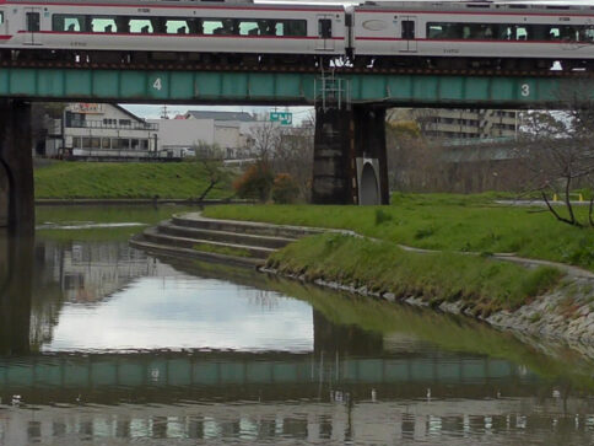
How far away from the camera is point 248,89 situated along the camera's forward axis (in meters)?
58.2

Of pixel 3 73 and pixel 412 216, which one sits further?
pixel 3 73

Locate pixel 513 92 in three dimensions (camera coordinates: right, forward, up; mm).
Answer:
(9804, 59883, 5893)

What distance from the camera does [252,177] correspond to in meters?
68.8

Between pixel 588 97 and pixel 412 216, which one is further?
pixel 588 97

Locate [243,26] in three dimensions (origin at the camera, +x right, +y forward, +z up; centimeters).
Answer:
(-240, 5919, 882)

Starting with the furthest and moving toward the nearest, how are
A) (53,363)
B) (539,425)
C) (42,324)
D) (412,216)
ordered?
(412,216)
(42,324)
(53,363)
(539,425)

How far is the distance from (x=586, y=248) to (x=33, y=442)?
15333 mm

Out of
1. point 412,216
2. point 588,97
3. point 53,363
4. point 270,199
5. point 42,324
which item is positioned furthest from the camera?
point 270,199

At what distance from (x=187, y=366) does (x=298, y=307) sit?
939 centimetres

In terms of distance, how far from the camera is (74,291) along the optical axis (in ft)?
111

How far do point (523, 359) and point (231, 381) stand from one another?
16.6 ft

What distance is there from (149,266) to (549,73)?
24140mm

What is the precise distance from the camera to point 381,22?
199ft

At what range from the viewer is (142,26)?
58.4 m

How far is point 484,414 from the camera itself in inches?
659

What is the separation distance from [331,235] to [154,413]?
22.7 meters

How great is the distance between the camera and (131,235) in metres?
61.5

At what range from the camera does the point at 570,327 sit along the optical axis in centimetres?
2382

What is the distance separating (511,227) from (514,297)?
667 cm

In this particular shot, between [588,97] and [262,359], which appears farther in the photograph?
[588,97]

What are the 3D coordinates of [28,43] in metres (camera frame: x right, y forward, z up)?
(-11.74, 57.51, 7.84)

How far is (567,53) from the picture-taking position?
201 feet
